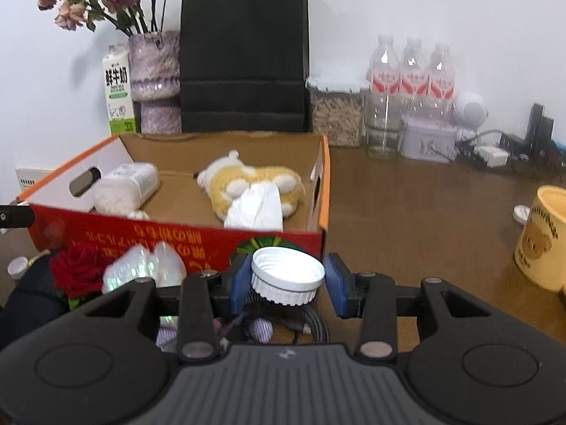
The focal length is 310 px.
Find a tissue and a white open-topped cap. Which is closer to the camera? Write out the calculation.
Tissue: pixel (257, 206), depth ≈ 28.5 cm
White open-topped cap: pixel (288, 274), depth ≈ 13.0 cm
Depths: 13.0 < 28.5
Answer: white open-topped cap
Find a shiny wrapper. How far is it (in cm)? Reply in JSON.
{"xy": [145, 265], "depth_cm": 17.6}
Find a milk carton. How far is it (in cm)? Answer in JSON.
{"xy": [118, 96], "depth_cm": 61.3}
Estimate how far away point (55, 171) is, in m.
0.30
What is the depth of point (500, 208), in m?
0.36
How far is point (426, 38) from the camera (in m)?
0.55
